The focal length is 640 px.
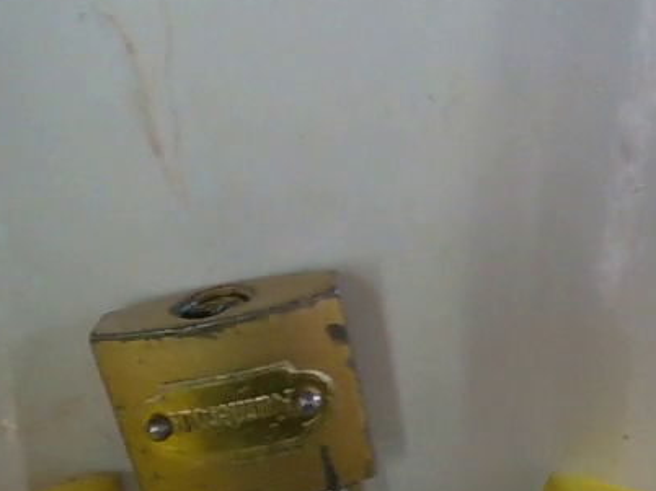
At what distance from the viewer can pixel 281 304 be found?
7.3 centimetres

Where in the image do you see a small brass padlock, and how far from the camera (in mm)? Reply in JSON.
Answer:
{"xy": [237, 395], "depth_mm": 73}

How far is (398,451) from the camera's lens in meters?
0.090

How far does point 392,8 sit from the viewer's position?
74 millimetres

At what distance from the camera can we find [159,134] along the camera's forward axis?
0.251 ft

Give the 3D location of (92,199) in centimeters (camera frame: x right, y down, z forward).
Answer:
(-2.9, -0.6, 7.8)

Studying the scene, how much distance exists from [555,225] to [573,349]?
0.018 meters

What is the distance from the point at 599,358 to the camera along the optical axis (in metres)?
0.087

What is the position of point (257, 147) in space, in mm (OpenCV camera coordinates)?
(-9, -12, 77)

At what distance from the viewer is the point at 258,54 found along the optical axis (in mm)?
75

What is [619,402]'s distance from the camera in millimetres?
89

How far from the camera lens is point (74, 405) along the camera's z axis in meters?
0.086

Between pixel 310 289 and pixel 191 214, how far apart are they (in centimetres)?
1.8

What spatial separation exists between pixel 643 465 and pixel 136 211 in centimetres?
8.0
